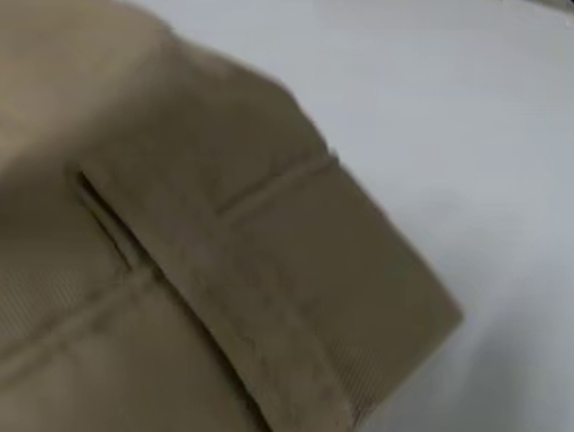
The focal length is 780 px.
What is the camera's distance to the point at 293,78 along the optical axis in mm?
388

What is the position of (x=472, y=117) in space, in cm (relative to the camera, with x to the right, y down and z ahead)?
(8.9, -4.7, 38.7)

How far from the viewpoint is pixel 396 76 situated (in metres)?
0.415

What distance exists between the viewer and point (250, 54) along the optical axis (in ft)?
1.320

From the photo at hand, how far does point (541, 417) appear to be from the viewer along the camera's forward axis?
22.3cm

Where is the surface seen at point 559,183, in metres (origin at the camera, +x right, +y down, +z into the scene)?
(0.117, -0.014, 0.343)

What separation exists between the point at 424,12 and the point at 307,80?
0.541ft

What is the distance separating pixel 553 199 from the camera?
1.088 ft

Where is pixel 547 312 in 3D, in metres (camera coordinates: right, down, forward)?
(0.086, 0.032, 0.264)

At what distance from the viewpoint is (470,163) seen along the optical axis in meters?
0.345

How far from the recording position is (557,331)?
0.256 meters

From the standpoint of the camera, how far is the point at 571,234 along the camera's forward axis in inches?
12.17

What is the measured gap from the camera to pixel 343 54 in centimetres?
42.6
